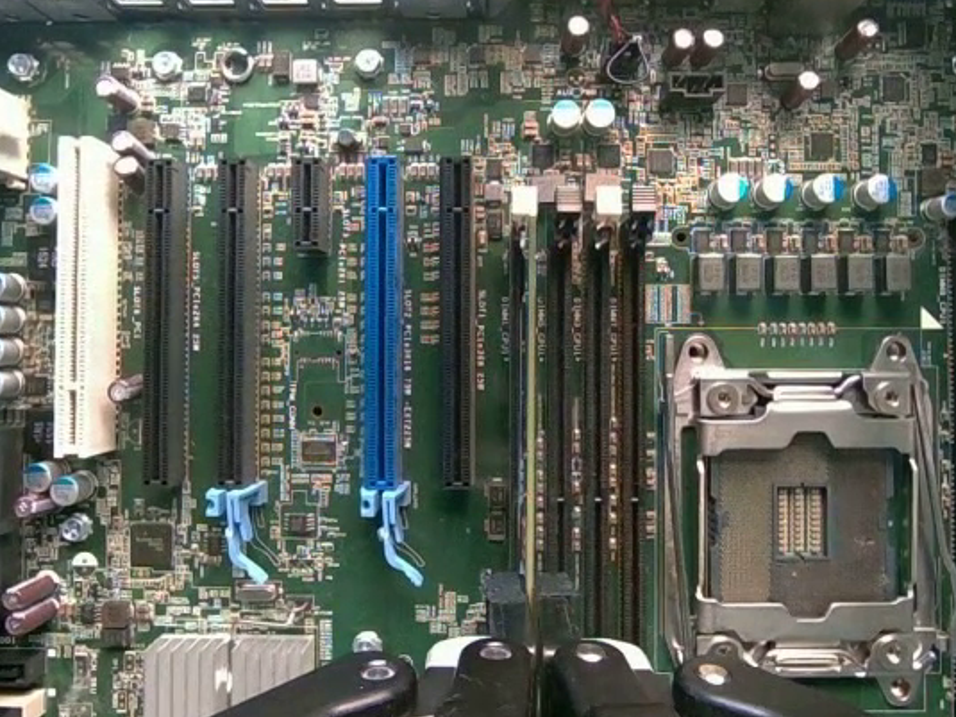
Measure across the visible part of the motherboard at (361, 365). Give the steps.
True size ≈ 26.5 cm
Edges: (18, 367), (946, 363)
Size in the image = sqrt((946 - 18)^2 + (367 - 363)^2) = 928 px
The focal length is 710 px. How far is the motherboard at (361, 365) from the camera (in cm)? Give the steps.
Depth = focal length * true size / size in the image = 710 * 26.5 / 928 = 20.3 cm
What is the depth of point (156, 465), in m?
0.19
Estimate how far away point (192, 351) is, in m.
0.20
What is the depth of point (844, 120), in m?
0.20
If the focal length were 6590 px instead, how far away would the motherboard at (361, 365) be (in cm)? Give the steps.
Depth = focal length * true size / size in the image = 6590 * 26.5 / 928 = 188.2 cm
